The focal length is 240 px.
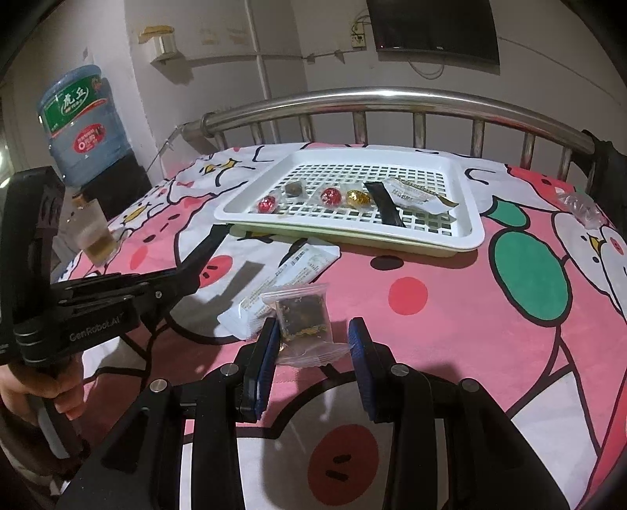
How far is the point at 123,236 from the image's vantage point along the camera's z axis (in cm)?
37.6

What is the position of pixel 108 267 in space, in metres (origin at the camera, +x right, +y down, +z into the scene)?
(-0.348, 0.009, 0.305)

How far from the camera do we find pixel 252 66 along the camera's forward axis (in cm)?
80.6

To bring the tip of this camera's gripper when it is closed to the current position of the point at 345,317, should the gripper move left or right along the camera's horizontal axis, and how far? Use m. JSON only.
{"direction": "right", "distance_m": 0.026}

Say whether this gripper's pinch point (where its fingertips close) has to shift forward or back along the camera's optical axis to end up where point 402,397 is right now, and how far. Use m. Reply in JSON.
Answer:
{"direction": "back", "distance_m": 0.066}

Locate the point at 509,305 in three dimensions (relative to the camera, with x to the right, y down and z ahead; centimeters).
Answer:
(17.9, 3.8, 16.1)

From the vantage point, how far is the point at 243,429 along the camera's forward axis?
0.429 ft

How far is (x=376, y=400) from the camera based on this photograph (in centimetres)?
6.6

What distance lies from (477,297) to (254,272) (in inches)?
8.62

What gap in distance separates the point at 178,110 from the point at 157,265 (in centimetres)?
60.5

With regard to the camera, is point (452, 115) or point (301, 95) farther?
point (301, 95)

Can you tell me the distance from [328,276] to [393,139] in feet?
4.789

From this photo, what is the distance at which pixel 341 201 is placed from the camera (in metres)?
0.288

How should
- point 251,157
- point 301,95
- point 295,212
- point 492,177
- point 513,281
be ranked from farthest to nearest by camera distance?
1. point 251,157
2. point 301,95
3. point 492,177
4. point 295,212
5. point 513,281

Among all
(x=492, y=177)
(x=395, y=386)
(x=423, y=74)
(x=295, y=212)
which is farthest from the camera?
(x=423, y=74)

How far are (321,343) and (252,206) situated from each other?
0.860 ft

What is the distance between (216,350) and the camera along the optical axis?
18.2 centimetres

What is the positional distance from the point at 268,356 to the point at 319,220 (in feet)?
0.531

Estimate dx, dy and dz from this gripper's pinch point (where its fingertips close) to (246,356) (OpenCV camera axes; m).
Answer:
(-0.026, 0.000, -0.043)

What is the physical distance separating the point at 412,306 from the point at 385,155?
29.5 centimetres

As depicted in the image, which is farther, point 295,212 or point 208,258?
point 295,212

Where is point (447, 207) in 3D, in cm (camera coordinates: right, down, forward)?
(14.4, -5.8, 22.1)

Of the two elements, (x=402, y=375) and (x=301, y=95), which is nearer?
(x=402, y=375)

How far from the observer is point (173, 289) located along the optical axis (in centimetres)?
15.0

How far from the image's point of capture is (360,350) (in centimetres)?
9.1

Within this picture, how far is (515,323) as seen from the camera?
14.7cm

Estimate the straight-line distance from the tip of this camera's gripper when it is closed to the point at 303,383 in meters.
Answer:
0.055
